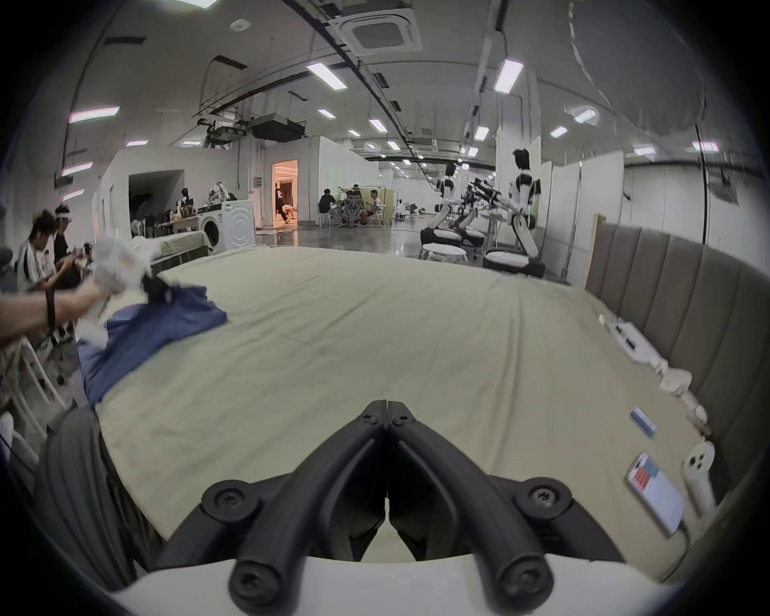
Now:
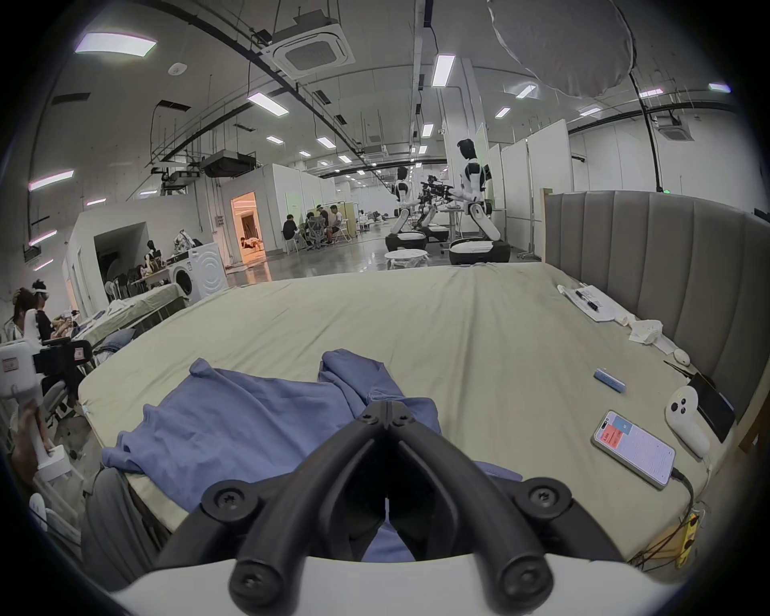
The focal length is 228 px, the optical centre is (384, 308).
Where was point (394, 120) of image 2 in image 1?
[450, 116]
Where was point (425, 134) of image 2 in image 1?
[478, 136]
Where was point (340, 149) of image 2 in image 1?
[390, 135]
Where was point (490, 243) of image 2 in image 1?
[526, 259]
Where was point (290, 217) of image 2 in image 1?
[327, 191]
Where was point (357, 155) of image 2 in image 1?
[406, 144]
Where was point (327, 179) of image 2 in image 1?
[372, 162]
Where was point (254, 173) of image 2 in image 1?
[301, 142]
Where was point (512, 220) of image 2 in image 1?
[550, 241]
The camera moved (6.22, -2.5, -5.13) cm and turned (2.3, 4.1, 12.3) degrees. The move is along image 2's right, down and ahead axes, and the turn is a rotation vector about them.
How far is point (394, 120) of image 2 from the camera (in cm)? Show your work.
In image 1: (450, 116)
Lens distortion: too large to triangulate
Depth ≈ 591.2 cm
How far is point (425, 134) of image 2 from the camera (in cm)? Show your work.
In image 1: (478, 136)
Lens distortion: too large to triangulate
Depth ≈ 594.0 cm
